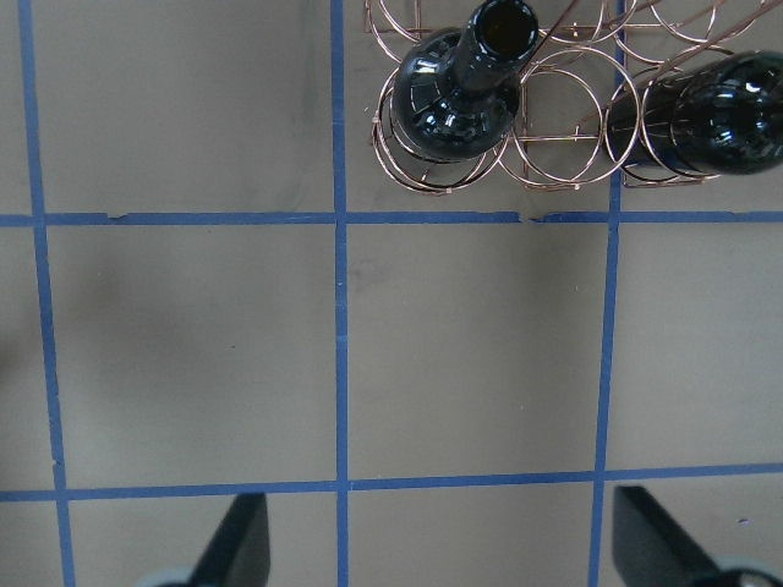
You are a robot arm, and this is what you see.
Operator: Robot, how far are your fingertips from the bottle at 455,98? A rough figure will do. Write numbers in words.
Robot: Twenty centimetres
